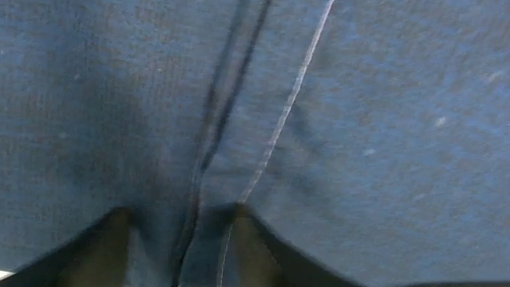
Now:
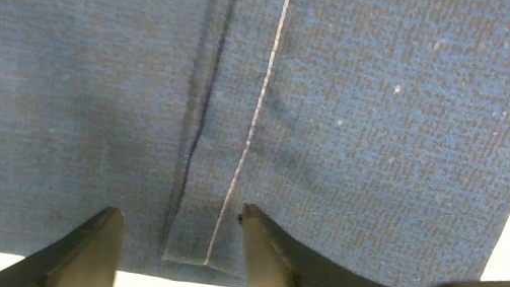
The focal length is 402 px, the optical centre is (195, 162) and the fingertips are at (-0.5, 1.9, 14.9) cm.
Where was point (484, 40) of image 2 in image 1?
out of view
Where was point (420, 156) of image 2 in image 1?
[453, 195]
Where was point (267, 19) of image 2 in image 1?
[303, 30]
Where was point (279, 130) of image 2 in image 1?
[301, 153]
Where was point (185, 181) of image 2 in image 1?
[197, 202]
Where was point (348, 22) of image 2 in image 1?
[394, 42]
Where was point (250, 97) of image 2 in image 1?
[274, 116]
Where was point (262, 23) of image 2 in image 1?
[297, 34]
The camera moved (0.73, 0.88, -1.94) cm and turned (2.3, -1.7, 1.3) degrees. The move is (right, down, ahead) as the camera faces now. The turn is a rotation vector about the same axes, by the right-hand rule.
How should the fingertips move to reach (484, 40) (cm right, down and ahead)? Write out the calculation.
Match in image 1: out of view, so can't triangulate
Depth by eye ~ 14.4 cm
Right of the camera ~ 10.5 cm
Down from the camera ~ -4.4 cm
Offset = (right, down, depth) - fingertips = (10.5, -4.4, 14.4) - (-0.5, 1.9, 14.9) = (11.0, -6.3, -0.5) cm
Between the fingers? no
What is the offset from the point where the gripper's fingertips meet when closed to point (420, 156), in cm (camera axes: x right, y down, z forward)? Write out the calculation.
Match in image 1: (453, 195)
Lens distortion: small
Without the rotation = (453, 195) rotated by (-2.3, 1.7, -1.3) degrees = (472, 206)
Disparity in x = 472 - 420 = 52 px
Pixels from centre = 472 - 195 = 277 px
Depth = (focal length * move right - pixels from centre * move ahead) / disparity = (402 * 0.73 - 277 * (-1.94)) / 52 = (293.46 - (-537.38)) / 52 = 830.84 / 52 = 16.0 cm
Right of the camera = (x - centre x) * depth / focal length = (420 - 195) * 16.0 / 402 = 9.0 cm
Down from the camera = (y - centre y) * depth / focal length = (156 - 162) * 16.0 / 402 = -0.2 cm
Offset = (right, down, depth) - fingertips = (9.0, -0.2, 16.0) - (-0.5, 1.9, 14.9) = (9.5, -2.1, 1.1) cm
Between the fingers? no
